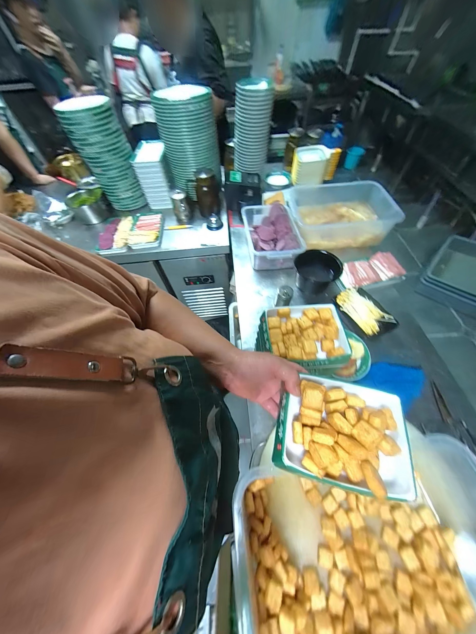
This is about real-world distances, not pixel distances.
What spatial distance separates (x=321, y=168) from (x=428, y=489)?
121.7 centimetres

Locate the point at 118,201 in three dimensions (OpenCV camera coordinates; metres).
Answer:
(-0.602, -0.581, 1.016)

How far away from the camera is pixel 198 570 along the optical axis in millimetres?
175

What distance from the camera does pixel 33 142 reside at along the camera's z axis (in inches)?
51.74

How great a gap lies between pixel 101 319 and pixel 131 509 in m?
0.15

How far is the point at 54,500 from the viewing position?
12.4 cm

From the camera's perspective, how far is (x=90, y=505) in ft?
0.46

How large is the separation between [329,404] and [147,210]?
3.884 ft

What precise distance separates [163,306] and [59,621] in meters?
0.29

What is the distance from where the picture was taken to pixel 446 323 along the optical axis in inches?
58.21

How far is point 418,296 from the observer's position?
159.9cm

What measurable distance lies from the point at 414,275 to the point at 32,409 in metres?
2.24

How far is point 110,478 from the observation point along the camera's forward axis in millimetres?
152

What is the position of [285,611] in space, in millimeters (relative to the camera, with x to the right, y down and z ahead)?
(72, 447, 307)

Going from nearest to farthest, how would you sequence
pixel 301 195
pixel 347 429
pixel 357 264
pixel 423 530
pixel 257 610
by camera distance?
pixel 347 429 → pixel 257 610 → pixel 423 530 → pixel 357 264 → pixel 301 195

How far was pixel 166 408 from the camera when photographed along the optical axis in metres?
0.19

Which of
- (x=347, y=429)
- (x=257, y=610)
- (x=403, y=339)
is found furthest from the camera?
(x=403, y=339)

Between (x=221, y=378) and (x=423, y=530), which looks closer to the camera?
(x=221, y=378)

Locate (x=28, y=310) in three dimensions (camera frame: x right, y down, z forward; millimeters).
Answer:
(-151, -5, 146)

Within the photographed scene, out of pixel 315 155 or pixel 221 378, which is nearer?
pixel 221 378

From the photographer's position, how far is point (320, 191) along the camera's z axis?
99.2 cm

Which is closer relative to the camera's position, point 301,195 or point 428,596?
point 428,596

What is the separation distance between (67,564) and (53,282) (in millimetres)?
191
